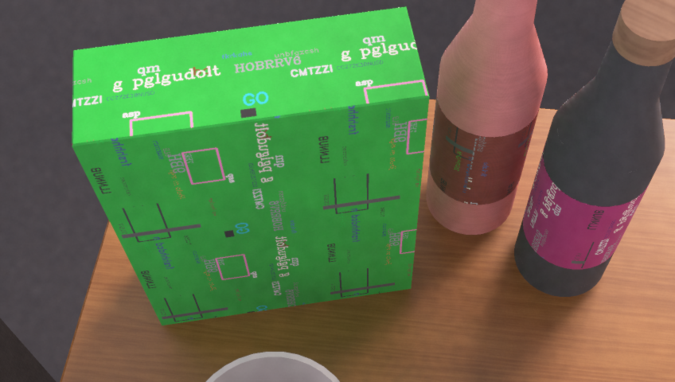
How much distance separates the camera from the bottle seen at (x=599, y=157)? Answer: Roughly 44.9 cm.
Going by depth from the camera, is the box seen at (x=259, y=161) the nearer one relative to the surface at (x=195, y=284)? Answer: yes
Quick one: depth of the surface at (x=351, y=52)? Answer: Looks like 42.0 cm.
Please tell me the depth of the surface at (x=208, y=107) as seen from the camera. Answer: Its depth is about 40.6 cm.
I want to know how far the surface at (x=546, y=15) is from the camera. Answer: 187.6 cm.
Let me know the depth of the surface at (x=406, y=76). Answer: Close to 41.2 cm.
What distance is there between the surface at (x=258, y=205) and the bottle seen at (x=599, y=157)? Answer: Close to 17.6 cm.
